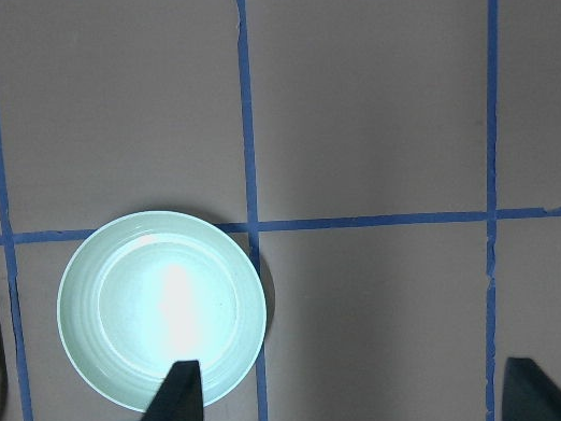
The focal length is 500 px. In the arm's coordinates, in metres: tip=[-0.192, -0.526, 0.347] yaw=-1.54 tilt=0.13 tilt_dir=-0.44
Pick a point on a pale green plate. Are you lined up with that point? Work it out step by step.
Pale green plate: pixel (159, 290)
Going straight down, the gripper lands at: (313, 261)
Offset right in the image ≈ -0.152 m
Offset up in the image ≈ -0.026 m
Image right, in the arm's axes = (cos(yaw), sin(yaw)) = (cos(-1.54), sin(-1.54)) = (0.031, -1.000)
Image up, in the arm's axes = (-sin(yaw), cos(yaw)) = (1.000, 0.031)
Move = offset right · image right + offset up · image up = -0.152 · (0.031, -1.000) + (-0.026) · (1.000, 0.031) = (-0.031, 0.151) m
Goal = tip + move = (-0.192, -0.526) + (-0.031, 0.151) = (-0.223, -0.375) m
Length of the move = √((-0.031)² + 0.151²) = 0.154 m
Lined up (within 0.02 m)? 0.154 ≥ 0.02, so no
